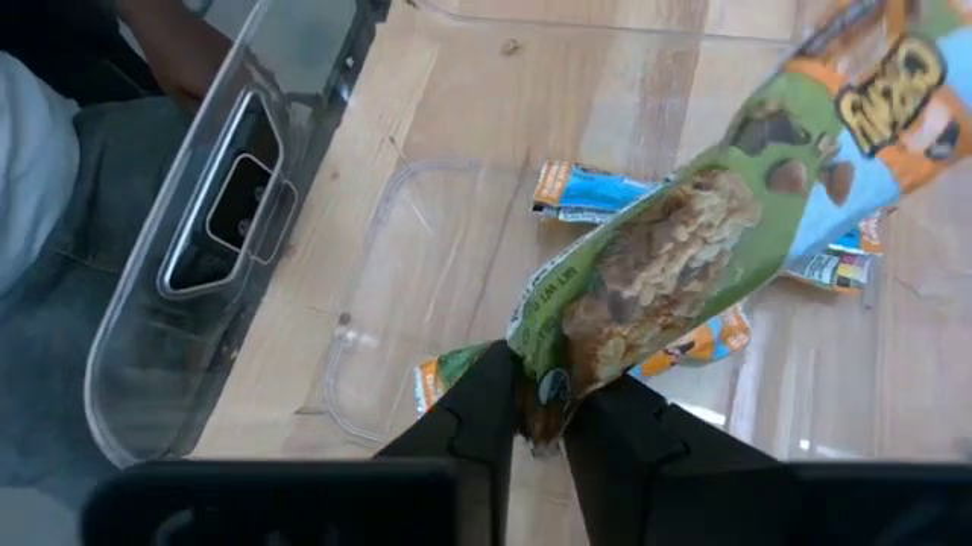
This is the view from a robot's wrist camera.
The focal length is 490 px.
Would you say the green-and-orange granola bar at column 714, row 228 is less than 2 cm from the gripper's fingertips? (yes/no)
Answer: No.
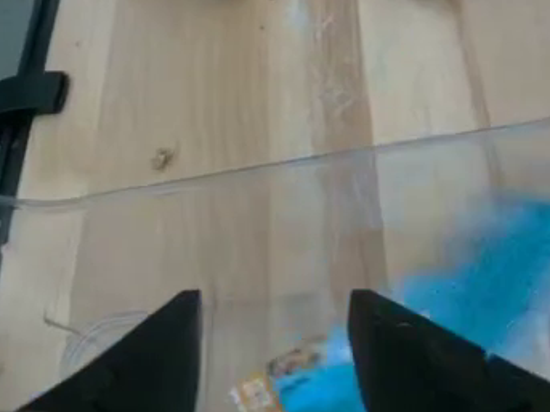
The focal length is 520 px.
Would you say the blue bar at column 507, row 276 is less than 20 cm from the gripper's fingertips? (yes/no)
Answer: Yes.
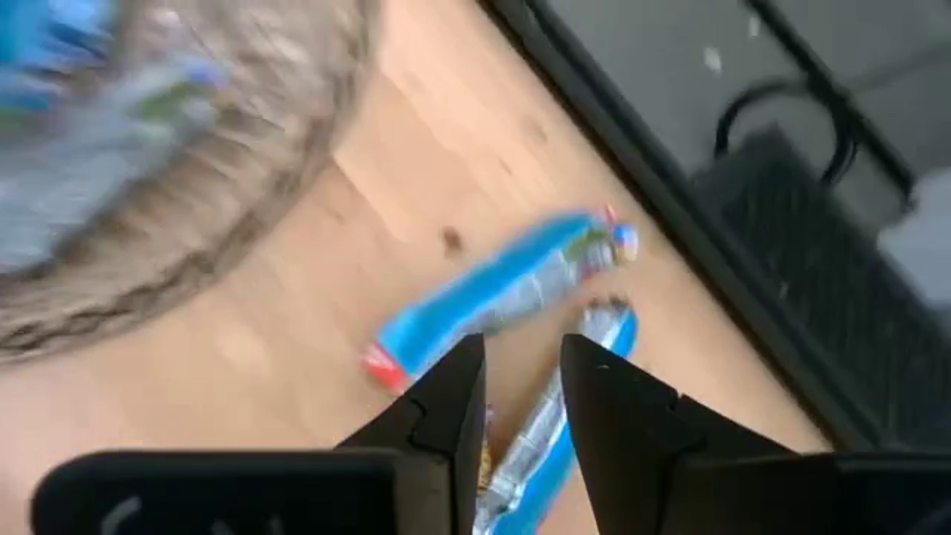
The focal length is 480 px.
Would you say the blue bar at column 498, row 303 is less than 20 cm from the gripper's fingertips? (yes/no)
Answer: Yes.
